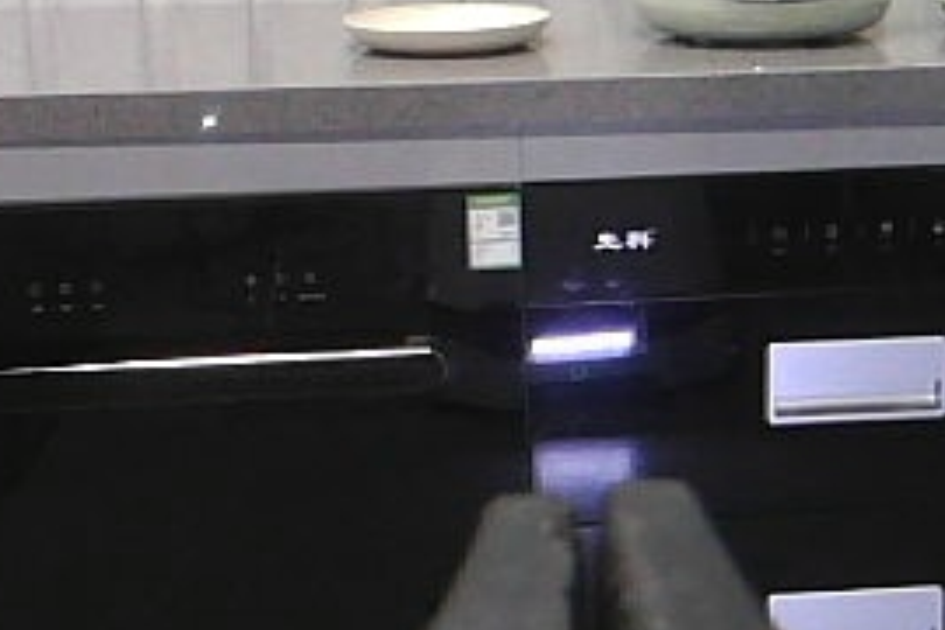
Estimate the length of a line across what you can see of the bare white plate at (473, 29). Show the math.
Actual size ≈ 17.0 cm
Edge pixels: (351, 29), (540, 29)
Apparent size = 540 - 351 = 189 px
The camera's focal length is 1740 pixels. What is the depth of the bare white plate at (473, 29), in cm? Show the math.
Depth = focal length · actual size / apparent size = 1740 · 17.0 / 189 = 156.5 cm
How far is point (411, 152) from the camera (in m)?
1.44
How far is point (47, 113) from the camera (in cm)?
140.0
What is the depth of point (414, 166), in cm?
143.8
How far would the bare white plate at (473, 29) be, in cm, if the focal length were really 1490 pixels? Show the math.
Depth = focal length · actual size / apparent size = 1490 · 17.0 / 189 = 134.0 cm
